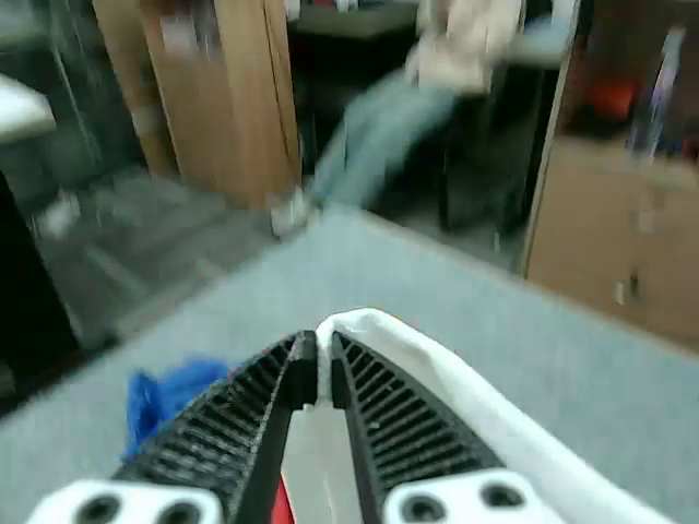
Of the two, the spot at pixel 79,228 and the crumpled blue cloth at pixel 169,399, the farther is the spot at pixel 79,228.
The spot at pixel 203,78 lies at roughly 202 cm from the camera.
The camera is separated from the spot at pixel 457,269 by 71 cm.
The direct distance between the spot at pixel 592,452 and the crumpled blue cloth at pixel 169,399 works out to 40 cm.
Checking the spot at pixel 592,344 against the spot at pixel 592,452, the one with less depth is the spot at pixel 592,452.
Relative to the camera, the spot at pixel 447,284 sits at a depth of 68 cm.
